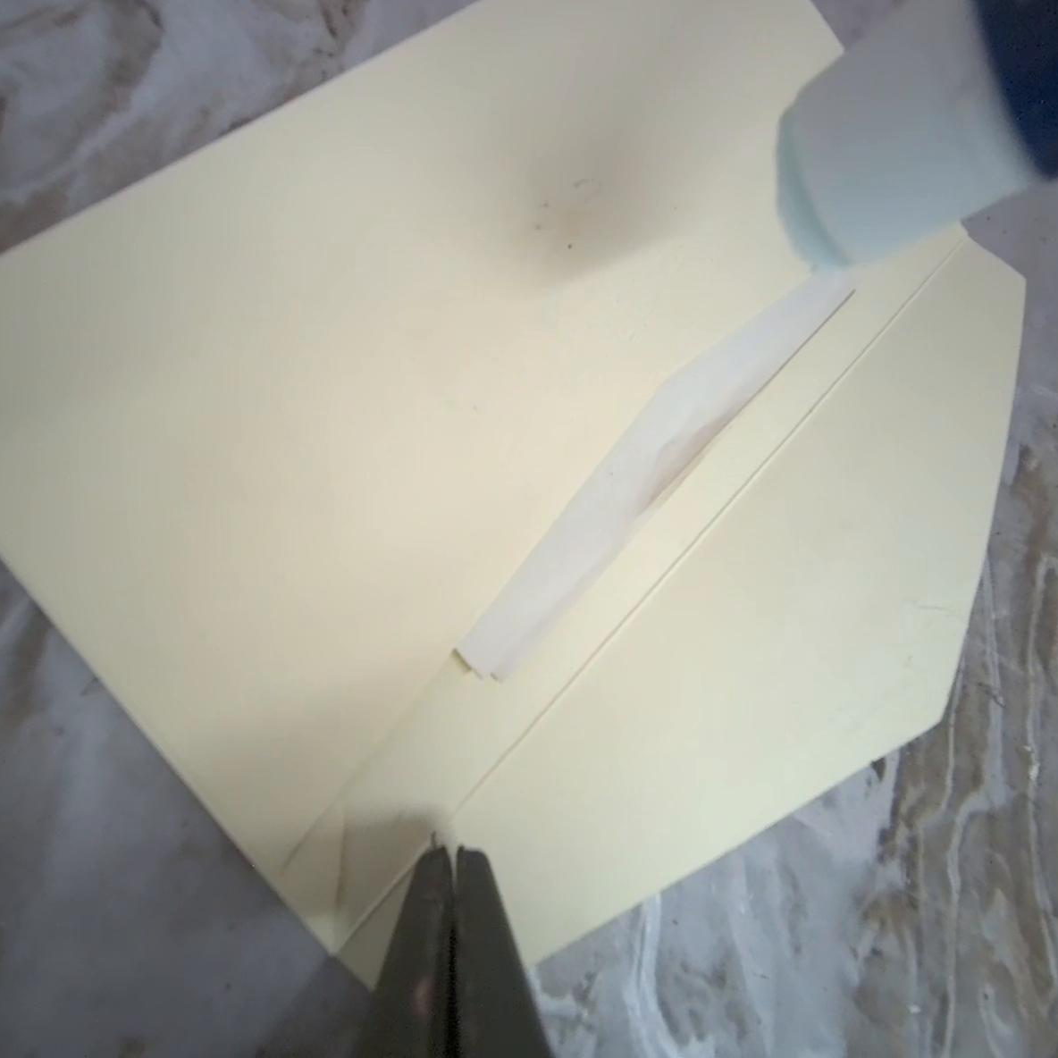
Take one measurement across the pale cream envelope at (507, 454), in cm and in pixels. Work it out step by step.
True size ≈ 15.6 cm
Edges: (303, 98), (732, 845)
Size in pixels = √((732 - 303)² + (845 - 98)²) = 861 px
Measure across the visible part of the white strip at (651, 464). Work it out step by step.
True size ≈ 1.4 cm
Edges: (621, 437), (672, 482)
Size in pixels = √((672 - 621)² + (482 - 437)²) = 68 px
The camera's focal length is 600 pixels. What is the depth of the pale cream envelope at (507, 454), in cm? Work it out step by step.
Distance from the camera = focal length · true size / size in pixels = 600 · 15.6 / 861 = 10.9 cm
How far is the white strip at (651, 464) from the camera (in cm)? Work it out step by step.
Distance from the camera = focal length · true size / size in pixels = 600 · 1.4 / 68 = 12.4 cm
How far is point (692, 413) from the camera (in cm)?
12.7
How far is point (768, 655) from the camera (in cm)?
12.5
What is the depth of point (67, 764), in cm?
8.6
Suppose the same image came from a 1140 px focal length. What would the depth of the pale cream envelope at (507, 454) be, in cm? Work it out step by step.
Distance from the camera = focal length · true size / size in pixels = 1140 · 15.6 / 861 = 20.7 cm
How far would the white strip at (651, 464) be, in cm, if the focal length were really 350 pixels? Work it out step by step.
Distance from the camera = focal length · true size / size in pixels = 350 · 1.4 / 68 = 7.2 cm
